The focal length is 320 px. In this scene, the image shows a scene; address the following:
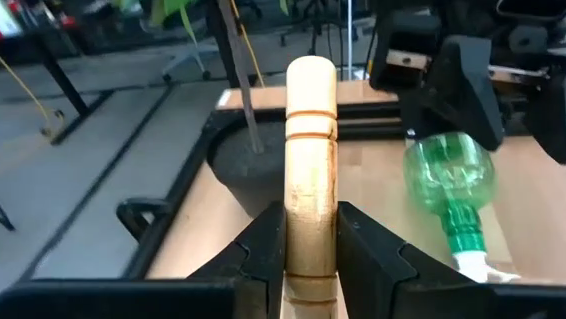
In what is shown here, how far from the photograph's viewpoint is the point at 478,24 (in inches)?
9.13

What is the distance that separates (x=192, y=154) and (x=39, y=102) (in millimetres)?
3182

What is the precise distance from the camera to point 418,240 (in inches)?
13.60

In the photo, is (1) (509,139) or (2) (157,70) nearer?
(1) (509,139)

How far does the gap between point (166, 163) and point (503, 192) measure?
70.17 inches

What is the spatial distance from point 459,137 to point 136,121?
235.9 centimetres

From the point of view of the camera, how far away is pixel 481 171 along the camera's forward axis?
1.041ft

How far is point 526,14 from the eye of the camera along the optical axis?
225 mm

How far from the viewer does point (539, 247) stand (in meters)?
0.317

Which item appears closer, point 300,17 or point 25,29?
point 25,29

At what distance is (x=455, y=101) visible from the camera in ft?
0.767

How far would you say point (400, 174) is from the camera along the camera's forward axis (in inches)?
16.47

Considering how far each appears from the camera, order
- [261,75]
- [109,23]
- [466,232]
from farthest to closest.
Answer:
[261,75]
[109,23]
[466,232]

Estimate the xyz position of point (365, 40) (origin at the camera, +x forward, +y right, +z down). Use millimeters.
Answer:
(2675, 680, -984)

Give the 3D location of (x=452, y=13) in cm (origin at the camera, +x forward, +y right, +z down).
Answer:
(23.7, 12.4, -10.7)

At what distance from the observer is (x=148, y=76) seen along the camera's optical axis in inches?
112.03

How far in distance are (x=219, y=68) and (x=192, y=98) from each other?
46.1cm

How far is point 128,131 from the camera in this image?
2.235m

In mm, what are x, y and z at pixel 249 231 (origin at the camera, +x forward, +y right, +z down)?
(80, -8, 18)

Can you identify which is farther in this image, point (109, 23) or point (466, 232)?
point (109, 23)

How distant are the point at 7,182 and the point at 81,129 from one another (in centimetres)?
57.4

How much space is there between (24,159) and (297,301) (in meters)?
2.787

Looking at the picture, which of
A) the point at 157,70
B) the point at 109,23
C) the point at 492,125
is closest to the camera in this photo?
the point at 492,125
